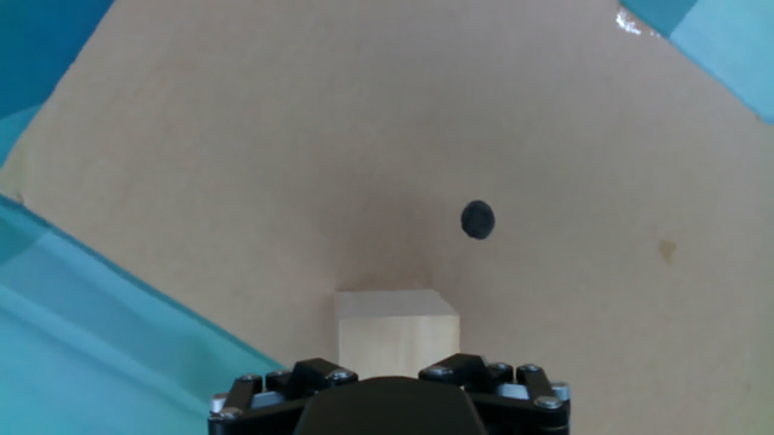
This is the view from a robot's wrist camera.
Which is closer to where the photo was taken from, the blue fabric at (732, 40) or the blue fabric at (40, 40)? The blue fabric at (40, 40)
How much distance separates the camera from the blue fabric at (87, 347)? Approximately 296 mm
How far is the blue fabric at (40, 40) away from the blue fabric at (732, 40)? Approximately 397 mm
